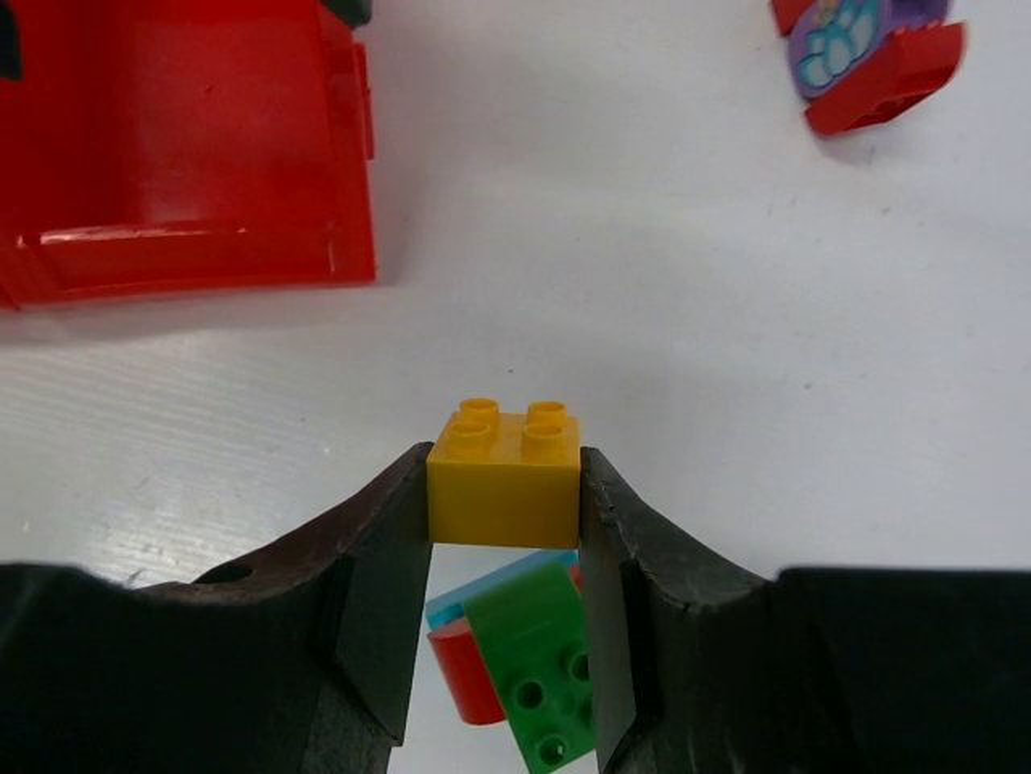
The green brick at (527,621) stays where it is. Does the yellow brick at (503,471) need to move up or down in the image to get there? down
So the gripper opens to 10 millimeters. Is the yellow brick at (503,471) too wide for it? yes
